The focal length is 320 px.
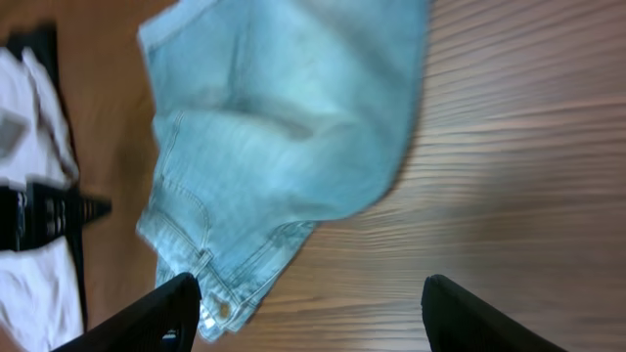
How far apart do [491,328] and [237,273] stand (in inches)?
14.06

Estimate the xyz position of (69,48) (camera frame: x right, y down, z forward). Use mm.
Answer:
(-414, -218, 541)

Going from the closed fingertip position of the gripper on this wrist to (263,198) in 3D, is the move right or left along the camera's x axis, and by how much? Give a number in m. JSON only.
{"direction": "left", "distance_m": 0.052}

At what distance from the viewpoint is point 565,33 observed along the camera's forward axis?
242 millimetres

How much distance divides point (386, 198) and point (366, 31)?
6.48 inches

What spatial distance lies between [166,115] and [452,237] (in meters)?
0.38

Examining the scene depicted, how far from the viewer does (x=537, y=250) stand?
0.843ft

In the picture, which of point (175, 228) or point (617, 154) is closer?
point (617, 154)

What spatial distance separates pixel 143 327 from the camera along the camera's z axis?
66mm

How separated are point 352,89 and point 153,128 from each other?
29.9cm

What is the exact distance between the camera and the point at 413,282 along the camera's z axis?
303 mm

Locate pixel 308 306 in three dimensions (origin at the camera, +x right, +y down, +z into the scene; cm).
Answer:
(-0.2, 14.8, 35.6)

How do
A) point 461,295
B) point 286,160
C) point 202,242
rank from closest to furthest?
1. point 461,295
2. point 286,160
3. point 202,242

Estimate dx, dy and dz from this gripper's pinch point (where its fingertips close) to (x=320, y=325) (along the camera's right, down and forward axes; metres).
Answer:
(0.011, 0.132, 0.256)

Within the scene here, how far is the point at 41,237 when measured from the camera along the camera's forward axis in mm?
285

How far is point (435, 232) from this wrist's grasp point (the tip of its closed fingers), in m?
0.23

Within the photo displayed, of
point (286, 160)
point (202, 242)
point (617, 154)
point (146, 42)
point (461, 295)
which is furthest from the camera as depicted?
point (146, 42)

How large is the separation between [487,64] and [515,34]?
29 mm

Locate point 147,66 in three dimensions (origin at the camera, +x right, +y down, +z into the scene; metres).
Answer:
(-0.236, -0.156, 0.456)

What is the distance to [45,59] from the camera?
0.55 metres

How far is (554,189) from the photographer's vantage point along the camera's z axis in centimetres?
25.0

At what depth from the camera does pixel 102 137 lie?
0.51m

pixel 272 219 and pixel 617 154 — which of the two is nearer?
pixel 617 154

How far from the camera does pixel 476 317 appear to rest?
6.5 cm

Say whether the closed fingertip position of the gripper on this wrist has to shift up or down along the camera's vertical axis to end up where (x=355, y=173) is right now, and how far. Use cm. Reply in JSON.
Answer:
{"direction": "up", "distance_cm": 3.6}

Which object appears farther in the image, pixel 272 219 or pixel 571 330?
pixel 272 219

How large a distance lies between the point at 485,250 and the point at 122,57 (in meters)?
0.54
